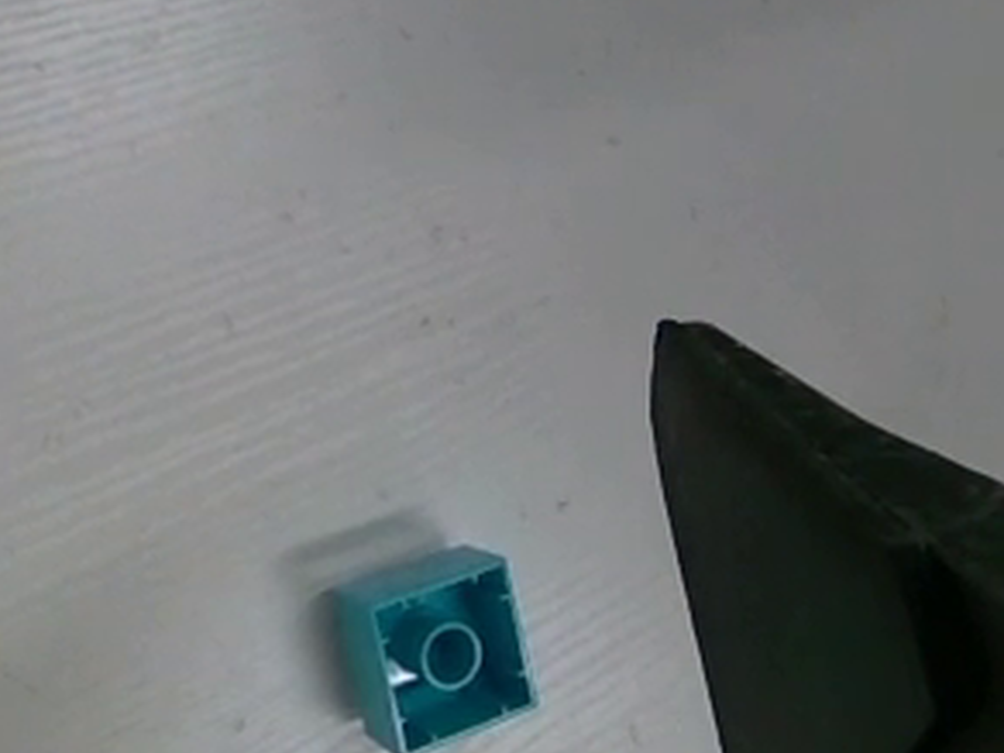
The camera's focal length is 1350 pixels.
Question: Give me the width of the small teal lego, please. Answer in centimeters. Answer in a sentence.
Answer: The small teal lego measures 3.5 cm across.

